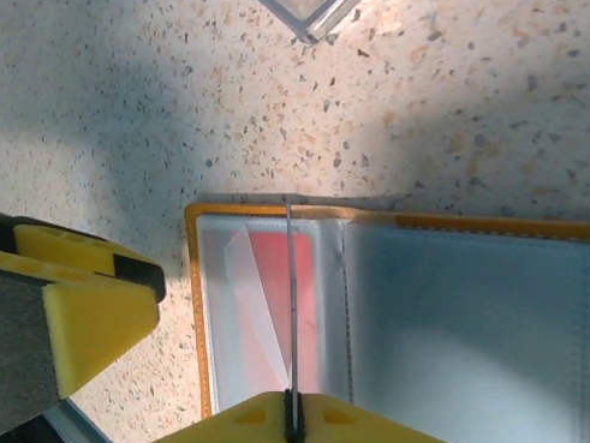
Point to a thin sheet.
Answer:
[290, 298]

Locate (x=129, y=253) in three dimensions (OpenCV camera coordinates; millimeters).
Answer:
(-70, 14, 198)

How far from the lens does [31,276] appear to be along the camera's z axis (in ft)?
0.44

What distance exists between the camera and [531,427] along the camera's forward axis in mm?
110

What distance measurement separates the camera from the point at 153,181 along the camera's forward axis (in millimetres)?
214

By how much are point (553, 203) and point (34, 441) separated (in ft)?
1.52

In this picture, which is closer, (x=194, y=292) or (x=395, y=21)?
(x=395, y=21)

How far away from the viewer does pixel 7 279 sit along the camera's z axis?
0.417ft

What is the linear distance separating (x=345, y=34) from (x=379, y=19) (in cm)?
1.1

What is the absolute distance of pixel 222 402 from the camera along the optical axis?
0.20 metres

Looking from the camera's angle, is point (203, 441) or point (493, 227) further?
point (493, 227)

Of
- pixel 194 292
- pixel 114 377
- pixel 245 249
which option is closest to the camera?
pixel 245 249

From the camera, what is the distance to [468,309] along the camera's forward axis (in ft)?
0.39

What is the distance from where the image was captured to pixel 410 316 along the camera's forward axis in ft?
0.42

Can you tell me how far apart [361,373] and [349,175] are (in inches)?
2.30

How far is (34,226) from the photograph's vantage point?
19.1cm

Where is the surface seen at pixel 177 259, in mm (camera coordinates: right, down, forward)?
(-53, 17, 210)

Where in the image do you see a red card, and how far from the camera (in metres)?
[264, 311], 0.165 metres

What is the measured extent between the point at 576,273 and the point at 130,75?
7.59 inches
